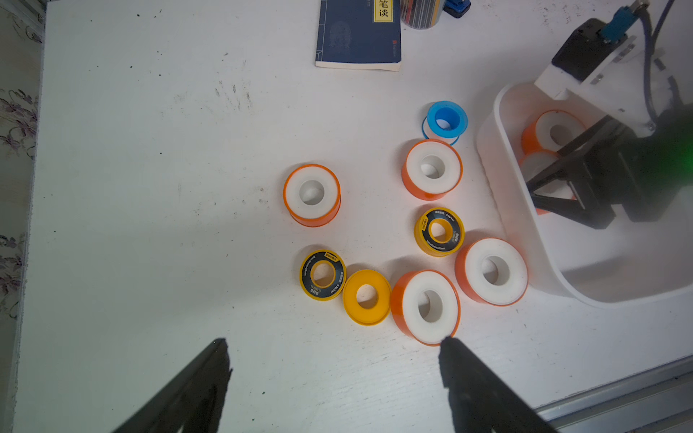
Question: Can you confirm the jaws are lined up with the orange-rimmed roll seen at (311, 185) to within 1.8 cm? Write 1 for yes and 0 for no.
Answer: 0

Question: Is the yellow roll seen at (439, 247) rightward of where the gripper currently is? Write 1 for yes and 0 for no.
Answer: 1

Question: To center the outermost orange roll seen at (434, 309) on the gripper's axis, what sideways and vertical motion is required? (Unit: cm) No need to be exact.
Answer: right: 10, then down: 12

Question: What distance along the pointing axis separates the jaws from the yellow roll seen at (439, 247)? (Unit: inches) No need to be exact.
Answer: 7

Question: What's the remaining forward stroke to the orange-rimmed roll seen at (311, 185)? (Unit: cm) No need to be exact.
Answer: 23

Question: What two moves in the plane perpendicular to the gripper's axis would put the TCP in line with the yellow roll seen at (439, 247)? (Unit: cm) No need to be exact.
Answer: right: 11, then down: 7

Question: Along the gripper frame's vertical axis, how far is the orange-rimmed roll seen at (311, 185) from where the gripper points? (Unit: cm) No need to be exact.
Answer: down: 2

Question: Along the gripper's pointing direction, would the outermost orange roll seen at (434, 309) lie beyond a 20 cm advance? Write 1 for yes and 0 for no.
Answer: 0

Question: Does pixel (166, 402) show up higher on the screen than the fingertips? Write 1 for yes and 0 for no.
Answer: 0

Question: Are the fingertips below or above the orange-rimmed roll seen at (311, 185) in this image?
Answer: below

